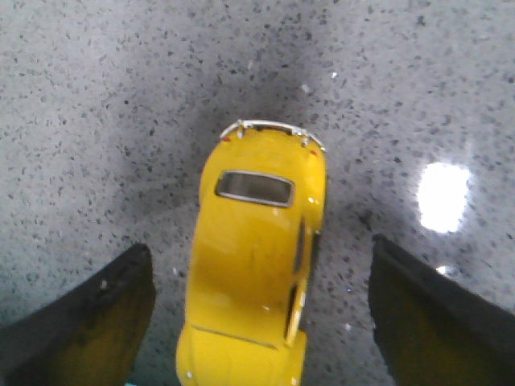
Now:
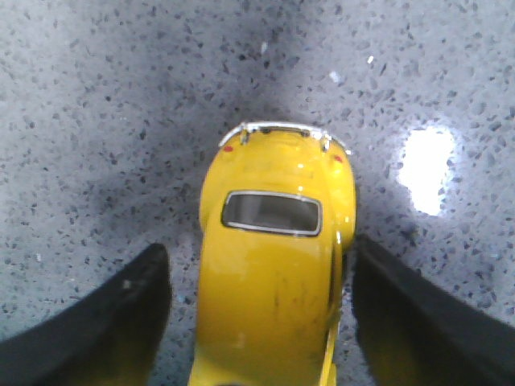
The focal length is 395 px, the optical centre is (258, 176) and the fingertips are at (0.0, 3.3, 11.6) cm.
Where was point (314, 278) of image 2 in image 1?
[283, 239]
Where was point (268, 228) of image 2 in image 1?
[251, 199]
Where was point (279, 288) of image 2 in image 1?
[255, 245]
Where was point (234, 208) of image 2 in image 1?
[225, 183]
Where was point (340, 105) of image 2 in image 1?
[310, 111]
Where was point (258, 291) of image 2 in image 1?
[238, 247]
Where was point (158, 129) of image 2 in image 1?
[165, 127]
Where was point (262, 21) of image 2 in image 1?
[250, 44]
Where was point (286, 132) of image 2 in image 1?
[274, 130]
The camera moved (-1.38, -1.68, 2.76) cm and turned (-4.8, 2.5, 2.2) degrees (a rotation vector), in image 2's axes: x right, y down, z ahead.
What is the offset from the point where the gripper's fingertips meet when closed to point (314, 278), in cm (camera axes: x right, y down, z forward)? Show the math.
Same point in image 1: (283, 239)
Lens distortion: small
With the camera's turn undone = (283, 239) rotated by (4.8, -2.5, -2.2) degrees = (267, 205)
Shift in y = 205 - 278 = -73 px
Pixels from centre = 205 - 176 = 29 px
Depth = (focal length * move down - pixels from centre * move ahead) / shift = (395 * (-1.68) - 29 * 2.76) / (-73) = (-663.6 - 80.04) / (-73) = -743.64 / (-73) = 10.2 cm
Right of the camera = (x - centre x) * depth / focal length = (314 - 258) * 10.2 / 395 = 1.4 cm
Down from the camera = (y - centre y) * depth / focal length = (278 - 176) * 10.2 / 395 = 2.6 cm
From the fingertips = (right, down, depth) - fingertips = (1.4, 2.6, 10.2) - (0.0, 3.3, 11.6) = (1.4, -0.7, -1.4) cm
Is that point where the fingertips would close? maybe
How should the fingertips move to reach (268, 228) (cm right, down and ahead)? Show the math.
Same point in image 1: (251, 199)
Lens distortion: small
With the camera's turn undone = (251, 199) rotated by (4.8, -2.5, -2.2) degrees = (234, 166)
Shift in y = 166 - 228 = -62 px
Pixels from centre = 166 - 176 = -10 px
Depth = (focal length * move down - pixels from centre * move ahead) / shift = (395 * (-1.68) - (-10) * 2.76) / (-62) = (-663.6 - (-27.6)) / (-62) = -636 / (-62) = 10.3 cm
Right of the camera = (x - centre x) * depth / focal length = (268 - 258) * 10.3 / 395 = 0.3 cm
Down from the camera = (y - centre y) * depth / focal length = (228 - 176) * 10.3 / 395 = 1.4 cm
From the fingertips = (right, down, depth) - fingertips = (0.3, 1.4, 10.3) - (0.0, 3.3, 11.6) = (0.3, -1.9, -1.3) cm
Is that point where the fingertips would close? no
